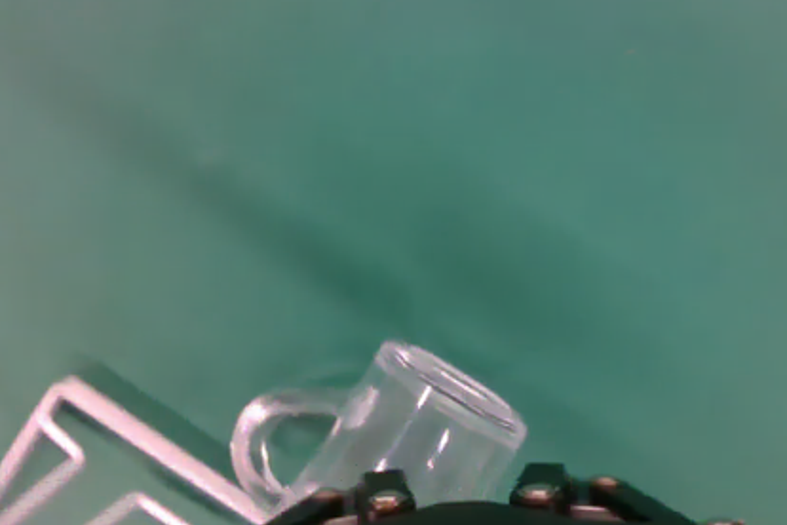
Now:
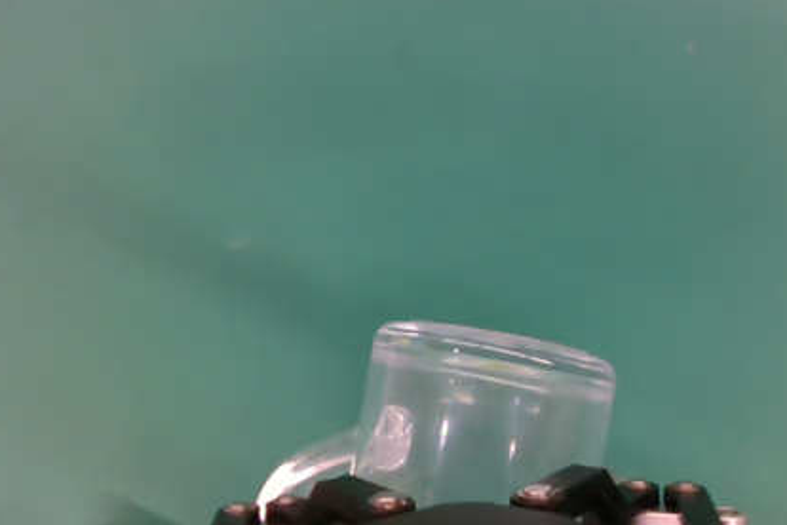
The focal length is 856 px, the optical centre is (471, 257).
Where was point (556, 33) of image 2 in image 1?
[524, 17]
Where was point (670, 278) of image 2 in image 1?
[578, 248]
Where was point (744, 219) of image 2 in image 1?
[650, 210]
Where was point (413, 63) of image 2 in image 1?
[393, 20]
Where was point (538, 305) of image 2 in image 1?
[465, 250]
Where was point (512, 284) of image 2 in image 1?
[446, 229]
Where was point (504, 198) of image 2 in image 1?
[452, 156]
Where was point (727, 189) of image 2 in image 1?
[641, 182]
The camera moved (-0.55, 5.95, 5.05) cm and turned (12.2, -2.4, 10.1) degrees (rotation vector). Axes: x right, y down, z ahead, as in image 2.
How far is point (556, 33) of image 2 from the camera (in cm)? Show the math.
In image 1: (524, 17)
Lens distortion: small
Corrected for the turn = (524, 17) rotated by (-12.2, 2.4, -10.1) degrees = (532, 196)
Shift in y = 196 - 33 = 163 px
Pixels from centre = 196 - 257 = -61 px
Depth = (focal length * move down - pixels from centre * move ahead) / shift = (856 * 5.95 - (-61) * 5.05) / 163 = (5093.2 - (-308.05)) / 163 = 5401.25 / 163 = 33.1 cm
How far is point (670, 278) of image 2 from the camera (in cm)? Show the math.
In image 1: (578, 248)
Lens distortion: small
Corrected for the turn = (578, 248) rotated by (-12.2, 2.4, -10.1) degrees = (630, 410)
Shift in y = 410 - 278 = 132 px
Pixels from centre = 410 - 257 = 153 px
Depth = (focal length * move down - pixels from centre * move ahead) / shift = (856 * 5.95 - 153 * 5.05) / 132 = (5093.2 - 772.65) / 132 = 4320.55 / 132 = 32.7 cm
